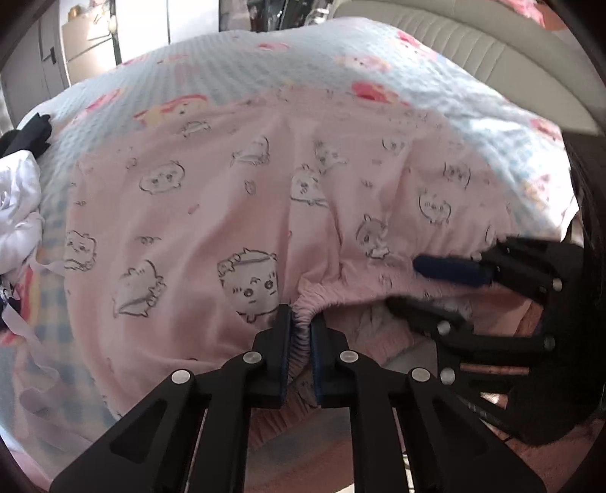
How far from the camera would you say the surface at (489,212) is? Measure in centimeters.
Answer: 17.3 centimeters or so.
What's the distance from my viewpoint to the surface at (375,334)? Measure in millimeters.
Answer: I'd estimate 118 millimeters.
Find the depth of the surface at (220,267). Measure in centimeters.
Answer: Maybe 11.4 centimeters.
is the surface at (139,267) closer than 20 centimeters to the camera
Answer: yes
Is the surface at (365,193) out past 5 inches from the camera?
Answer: yes
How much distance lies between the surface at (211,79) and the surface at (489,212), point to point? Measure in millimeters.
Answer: roughly 497 millimeters
